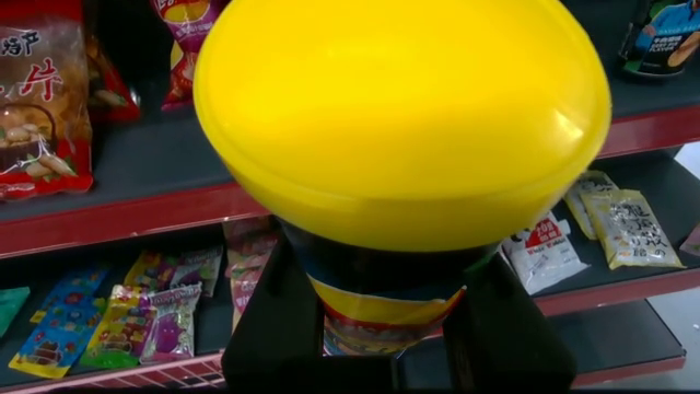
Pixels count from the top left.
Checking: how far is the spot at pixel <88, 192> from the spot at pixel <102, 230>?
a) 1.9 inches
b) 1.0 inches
a
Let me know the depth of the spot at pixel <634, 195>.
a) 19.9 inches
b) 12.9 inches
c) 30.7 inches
c
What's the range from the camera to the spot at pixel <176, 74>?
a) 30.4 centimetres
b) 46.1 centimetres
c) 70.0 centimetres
b
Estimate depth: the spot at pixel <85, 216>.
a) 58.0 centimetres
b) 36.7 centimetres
b
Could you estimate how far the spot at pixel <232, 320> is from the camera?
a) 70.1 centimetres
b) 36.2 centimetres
a
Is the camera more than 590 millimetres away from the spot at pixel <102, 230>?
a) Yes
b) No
b
